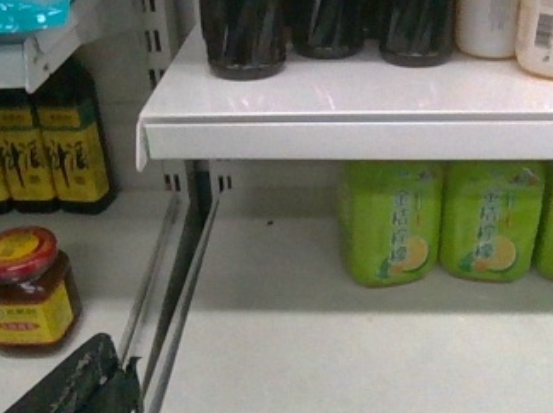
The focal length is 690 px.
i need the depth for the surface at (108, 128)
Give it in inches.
35.4
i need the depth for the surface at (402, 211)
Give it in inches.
26.8
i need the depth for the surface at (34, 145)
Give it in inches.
33.4
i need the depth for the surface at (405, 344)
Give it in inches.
26.0
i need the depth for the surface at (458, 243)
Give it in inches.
27.9
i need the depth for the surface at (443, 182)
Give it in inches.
27.1
